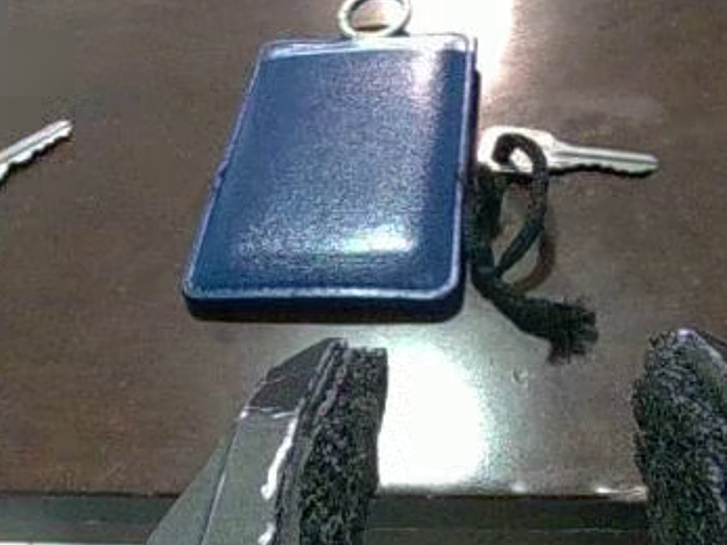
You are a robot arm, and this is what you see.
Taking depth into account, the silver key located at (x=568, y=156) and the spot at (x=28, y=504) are 0.161 m apart.
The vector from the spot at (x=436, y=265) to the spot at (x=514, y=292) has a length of 0.020 m.
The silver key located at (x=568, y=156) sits 0.233 m from the camera.
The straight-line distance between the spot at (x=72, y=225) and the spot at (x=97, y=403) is 0.062 m.
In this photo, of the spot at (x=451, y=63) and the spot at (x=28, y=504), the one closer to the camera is the spot at (x=28, y=504).
